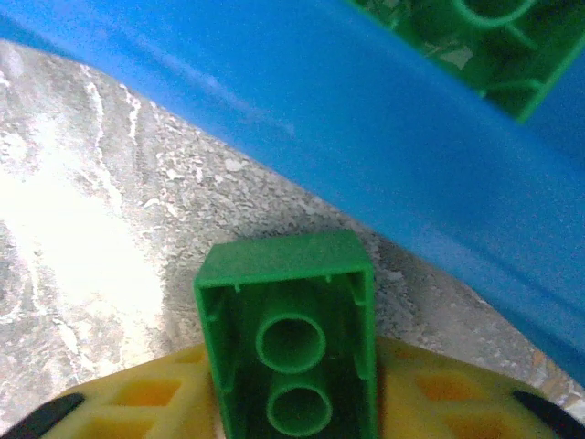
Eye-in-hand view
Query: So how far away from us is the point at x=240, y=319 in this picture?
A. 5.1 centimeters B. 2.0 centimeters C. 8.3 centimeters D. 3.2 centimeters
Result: C. 8.3 centimeters
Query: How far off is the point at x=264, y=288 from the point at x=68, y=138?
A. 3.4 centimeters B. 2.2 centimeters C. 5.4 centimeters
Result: C. 5.4 centimeters
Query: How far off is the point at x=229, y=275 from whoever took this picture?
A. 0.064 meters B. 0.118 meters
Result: A. 0.064 meters
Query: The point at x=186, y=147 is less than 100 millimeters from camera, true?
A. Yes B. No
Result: A. Yes
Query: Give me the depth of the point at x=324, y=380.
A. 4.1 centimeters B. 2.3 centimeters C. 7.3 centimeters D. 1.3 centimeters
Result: C. 7.3 centimeters
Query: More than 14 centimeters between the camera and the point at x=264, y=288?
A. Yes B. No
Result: B. No
